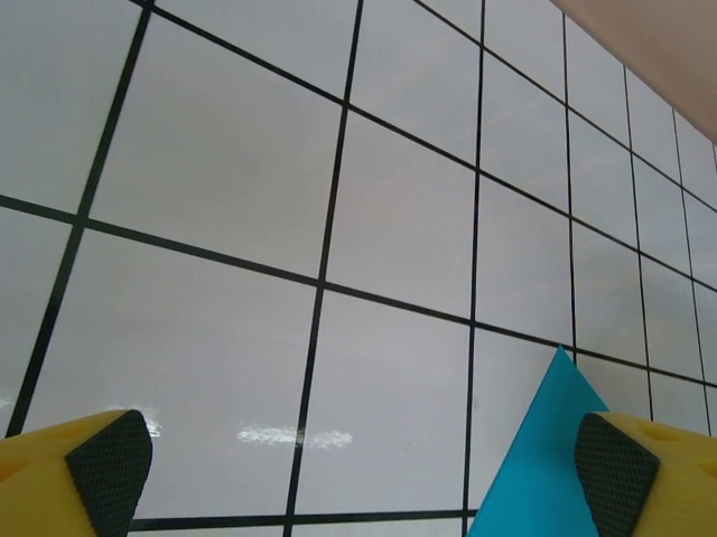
What's the camera's distance to the spot at <549, 48>? (in inches)
14.4 inches.

how far the spot at <347, 178> from the spot at <583, 187>
(in inches)
8.8 inches.

Along the viewing direction, how far away is the spot at <583, 187>? (in inches)
13.9 inches.

how far apart the spot at <233, 72> and the spot at <567, 352>
(in inches)
10.5 inches.

closer to camera: the spot at <233, 72> or the spot at <170, 360>?
The spot at <170, 360>.

